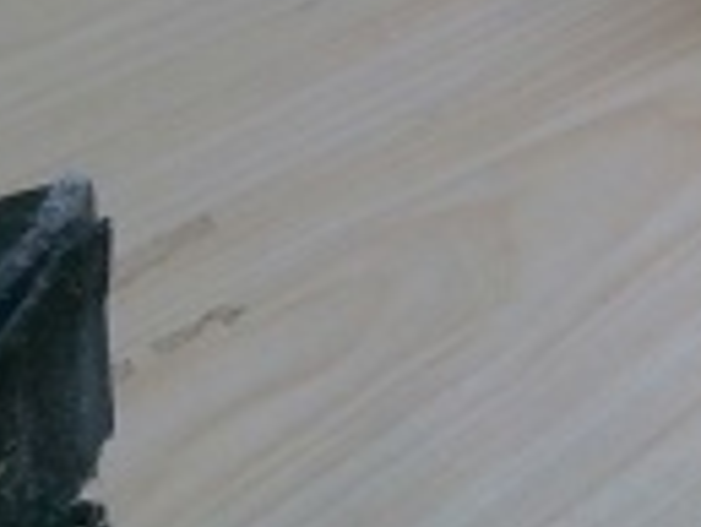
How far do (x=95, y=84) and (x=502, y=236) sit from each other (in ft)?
0.39

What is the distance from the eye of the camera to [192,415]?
228 mm

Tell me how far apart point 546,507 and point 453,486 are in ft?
0.05

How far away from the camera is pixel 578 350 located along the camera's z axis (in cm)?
22.3

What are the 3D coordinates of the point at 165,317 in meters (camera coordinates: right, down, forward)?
(-0.037, 0.011, 0.246)

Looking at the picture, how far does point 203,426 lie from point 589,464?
0.236ft

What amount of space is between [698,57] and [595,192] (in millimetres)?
52

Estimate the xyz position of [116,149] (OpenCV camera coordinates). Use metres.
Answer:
(-0.055, -0.028, 0.286)

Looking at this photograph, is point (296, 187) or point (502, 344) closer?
point (502, 344)

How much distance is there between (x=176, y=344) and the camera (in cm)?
24.0

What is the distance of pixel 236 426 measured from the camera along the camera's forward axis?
0.739 ft

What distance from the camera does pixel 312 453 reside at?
0.22 metres

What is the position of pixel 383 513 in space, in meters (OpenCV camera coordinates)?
(0.006, 0.043, 0.207)

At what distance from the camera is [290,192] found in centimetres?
26.5

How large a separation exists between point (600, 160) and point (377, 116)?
0.06 m

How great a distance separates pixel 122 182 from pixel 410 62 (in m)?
0.07

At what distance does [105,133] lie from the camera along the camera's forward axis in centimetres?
29.0

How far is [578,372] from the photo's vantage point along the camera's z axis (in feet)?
0.72

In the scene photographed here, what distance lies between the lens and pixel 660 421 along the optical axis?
0.21 metres
